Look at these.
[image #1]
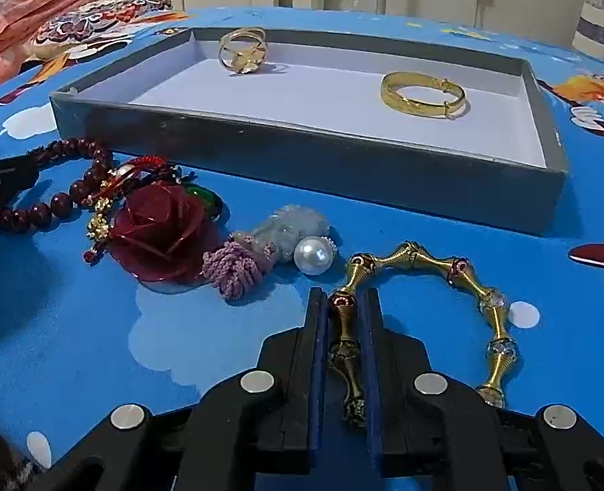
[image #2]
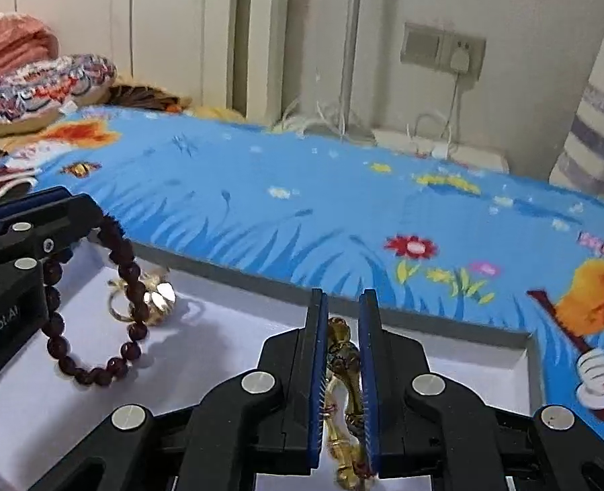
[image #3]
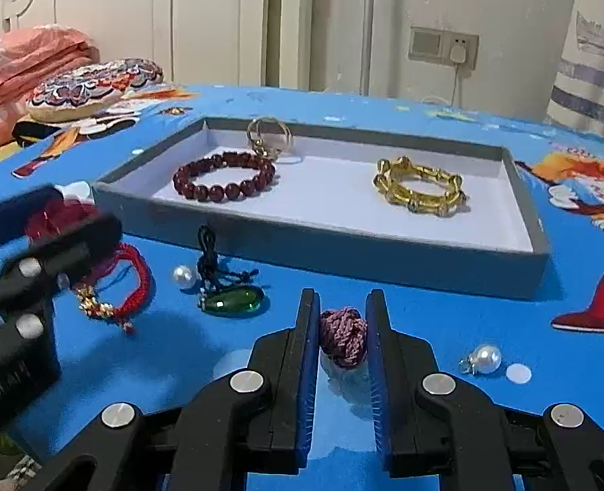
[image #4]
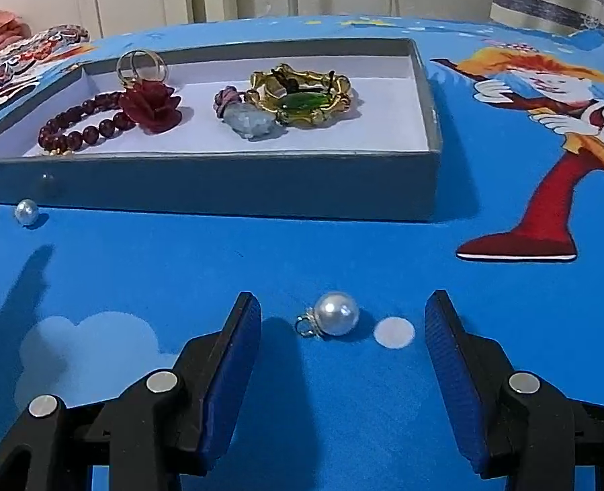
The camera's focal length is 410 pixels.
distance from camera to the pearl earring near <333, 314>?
122 millimeters.
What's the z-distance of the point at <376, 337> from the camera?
126 millimeters.
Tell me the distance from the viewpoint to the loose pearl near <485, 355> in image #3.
166 millimeters.
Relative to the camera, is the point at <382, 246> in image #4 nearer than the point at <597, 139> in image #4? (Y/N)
Y.
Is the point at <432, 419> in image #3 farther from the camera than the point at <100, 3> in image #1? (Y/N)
N.
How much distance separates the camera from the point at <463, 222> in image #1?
167 millimeters.
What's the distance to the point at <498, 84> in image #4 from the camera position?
276 millimeters.
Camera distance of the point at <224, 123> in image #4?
246 millimeters.
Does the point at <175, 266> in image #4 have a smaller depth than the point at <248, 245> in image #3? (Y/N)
Y.
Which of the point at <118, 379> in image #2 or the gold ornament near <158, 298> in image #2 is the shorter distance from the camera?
The point at <118, 379> in image #2.
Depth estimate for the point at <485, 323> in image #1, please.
128 millimeters.
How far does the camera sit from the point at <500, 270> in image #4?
140 millimeters.
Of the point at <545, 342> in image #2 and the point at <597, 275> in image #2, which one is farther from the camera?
The point at <597, 275> in image #2.
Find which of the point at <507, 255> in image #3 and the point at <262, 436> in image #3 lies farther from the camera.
The point at <507, 255> in image #3.
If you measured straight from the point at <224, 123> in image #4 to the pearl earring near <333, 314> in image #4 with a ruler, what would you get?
167 millimeters.
